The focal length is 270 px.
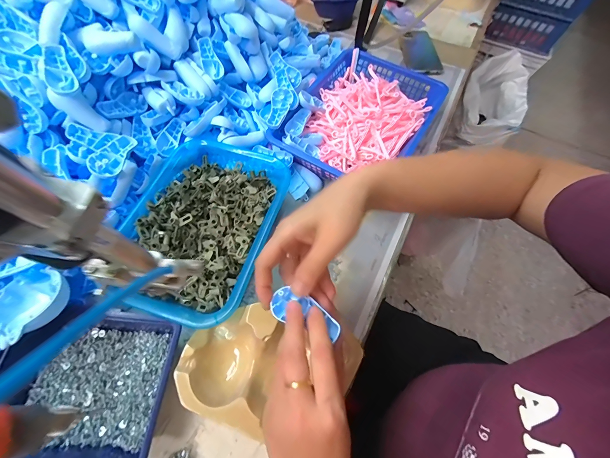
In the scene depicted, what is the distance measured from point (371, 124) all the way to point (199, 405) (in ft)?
1.490

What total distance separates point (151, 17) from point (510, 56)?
1.105m

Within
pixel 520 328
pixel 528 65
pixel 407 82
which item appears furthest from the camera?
pixel 528 65

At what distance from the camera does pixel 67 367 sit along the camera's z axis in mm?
303

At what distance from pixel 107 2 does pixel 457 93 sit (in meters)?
0.633

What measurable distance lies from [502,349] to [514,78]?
3.256ft

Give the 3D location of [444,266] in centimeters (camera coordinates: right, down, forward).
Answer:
(57.7, 15.7, 113.1)

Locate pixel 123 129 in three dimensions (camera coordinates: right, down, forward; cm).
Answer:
(-25.9, -14.2, 39.0)

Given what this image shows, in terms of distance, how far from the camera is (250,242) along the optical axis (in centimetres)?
36.4

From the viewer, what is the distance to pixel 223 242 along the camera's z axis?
384 millimetres

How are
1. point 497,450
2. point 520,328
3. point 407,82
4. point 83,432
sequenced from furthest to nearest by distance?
point 520,328, point 407,82, point 83,432, point 497,450

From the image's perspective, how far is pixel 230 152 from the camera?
0.427 m

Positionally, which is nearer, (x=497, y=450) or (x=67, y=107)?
(x=497, y=450)

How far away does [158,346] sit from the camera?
0.322 metres

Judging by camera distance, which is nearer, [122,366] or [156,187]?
[122,366]

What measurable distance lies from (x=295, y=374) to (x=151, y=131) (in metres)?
0.405

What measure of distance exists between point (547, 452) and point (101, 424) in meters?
0.401

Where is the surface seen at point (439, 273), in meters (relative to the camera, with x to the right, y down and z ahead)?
(0.557, 0.182, 1.129)

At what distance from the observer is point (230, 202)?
1.259ft

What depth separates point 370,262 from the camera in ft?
1.326

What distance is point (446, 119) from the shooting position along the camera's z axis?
1.754ft

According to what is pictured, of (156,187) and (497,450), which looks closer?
(497,450)

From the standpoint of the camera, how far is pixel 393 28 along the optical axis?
70.4 cm
